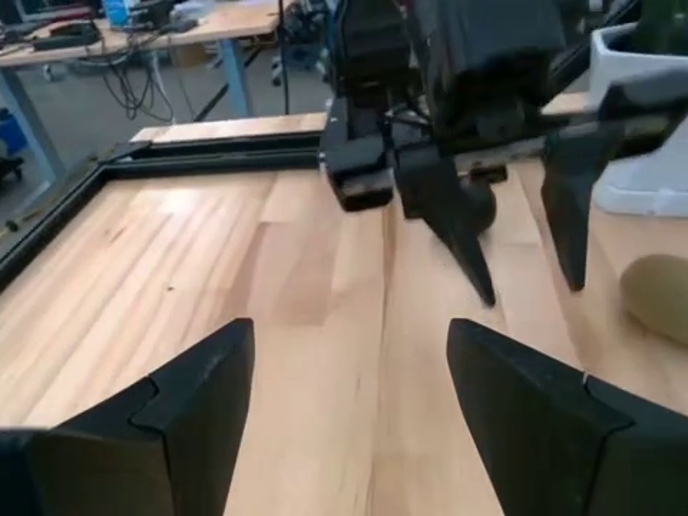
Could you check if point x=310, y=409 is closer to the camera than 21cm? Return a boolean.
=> False
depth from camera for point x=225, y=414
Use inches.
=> 3.2in
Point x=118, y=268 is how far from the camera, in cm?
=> 46.5cm
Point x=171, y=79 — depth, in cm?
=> 346.9cm
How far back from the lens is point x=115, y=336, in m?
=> 0.387m
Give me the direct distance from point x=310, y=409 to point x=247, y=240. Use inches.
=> 8.7in
